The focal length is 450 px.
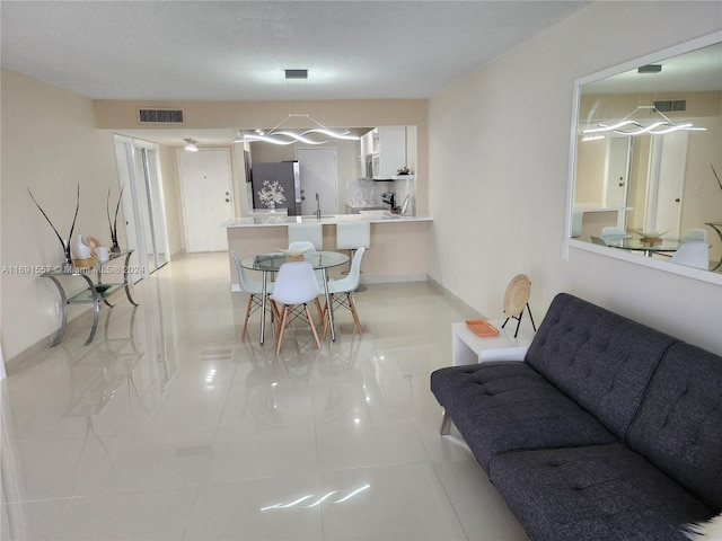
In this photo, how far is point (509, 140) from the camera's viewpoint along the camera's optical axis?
12.1 feet

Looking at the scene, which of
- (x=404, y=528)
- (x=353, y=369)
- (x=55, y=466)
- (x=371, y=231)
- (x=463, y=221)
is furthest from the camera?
(x=371, y=231)

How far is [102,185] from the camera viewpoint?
532 centimetres

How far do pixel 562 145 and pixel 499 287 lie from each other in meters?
1.45

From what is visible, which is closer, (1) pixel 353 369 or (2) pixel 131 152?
(1) pixel 353 369

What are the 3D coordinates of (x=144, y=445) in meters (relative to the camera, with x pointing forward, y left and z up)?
(2.51, 1.20, -0.97)

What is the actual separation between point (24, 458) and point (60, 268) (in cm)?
239

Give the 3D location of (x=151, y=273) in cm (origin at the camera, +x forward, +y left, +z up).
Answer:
(719, 333, -4)

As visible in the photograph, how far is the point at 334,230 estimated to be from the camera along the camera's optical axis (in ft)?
19.9

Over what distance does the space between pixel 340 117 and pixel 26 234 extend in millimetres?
3535

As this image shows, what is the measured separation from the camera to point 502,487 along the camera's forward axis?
1604 mm

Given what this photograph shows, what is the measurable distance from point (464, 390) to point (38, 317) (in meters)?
3.78

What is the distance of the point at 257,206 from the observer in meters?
8.17

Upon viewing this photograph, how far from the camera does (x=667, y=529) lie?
128 cm

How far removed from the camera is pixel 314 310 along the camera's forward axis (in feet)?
16.6

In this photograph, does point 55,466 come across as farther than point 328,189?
No

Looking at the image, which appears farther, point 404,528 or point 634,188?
point 634,188

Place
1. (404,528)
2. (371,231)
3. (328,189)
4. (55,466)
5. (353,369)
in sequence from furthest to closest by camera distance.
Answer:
(328,189), (371,231), (353,369), (55,466), (404,528)

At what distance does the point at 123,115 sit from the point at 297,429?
179 inches

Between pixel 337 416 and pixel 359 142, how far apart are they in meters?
6.65

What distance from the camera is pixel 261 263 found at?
416 centimetres

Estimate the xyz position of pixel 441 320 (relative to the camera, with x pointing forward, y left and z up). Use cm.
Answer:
(454, -81, -51)

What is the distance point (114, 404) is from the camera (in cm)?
298
